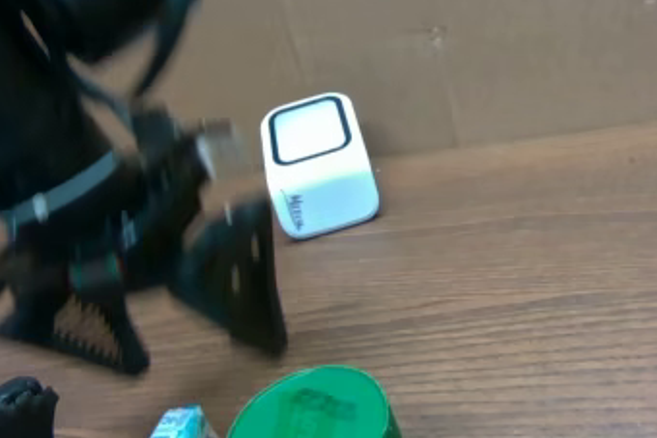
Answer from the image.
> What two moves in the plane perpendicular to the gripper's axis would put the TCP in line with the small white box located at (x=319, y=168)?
Move 5.8 cm to the left and 13.8 cm down.
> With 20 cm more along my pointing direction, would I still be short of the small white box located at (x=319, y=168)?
Yes
